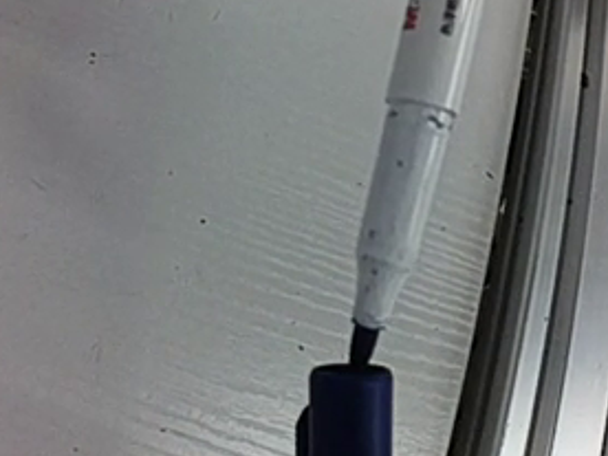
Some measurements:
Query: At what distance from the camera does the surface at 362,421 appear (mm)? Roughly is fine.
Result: 92
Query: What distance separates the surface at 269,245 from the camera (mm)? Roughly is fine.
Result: 229
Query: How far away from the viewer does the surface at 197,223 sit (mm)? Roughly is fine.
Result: 224
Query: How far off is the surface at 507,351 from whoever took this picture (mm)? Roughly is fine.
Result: 232
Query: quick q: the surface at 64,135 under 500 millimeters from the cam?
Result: Yes.
